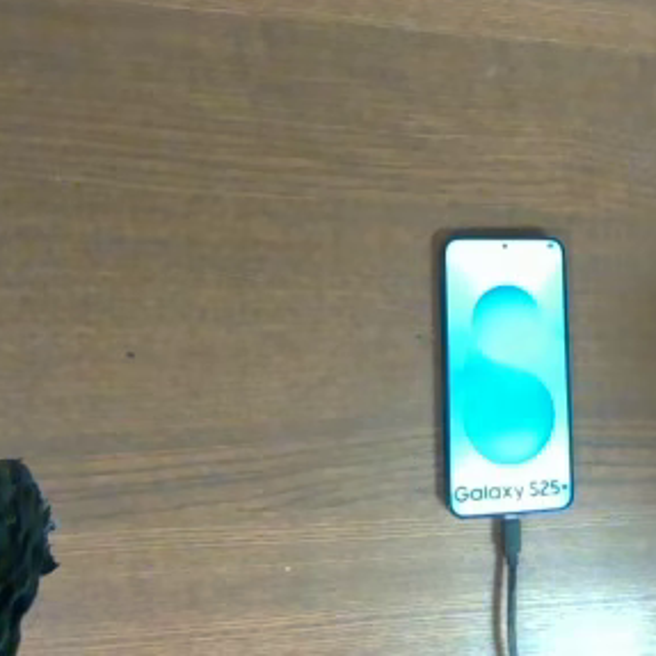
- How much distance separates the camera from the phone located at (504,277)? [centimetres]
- about 43.3 cm
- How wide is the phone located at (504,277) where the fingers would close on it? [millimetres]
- about 74 mm
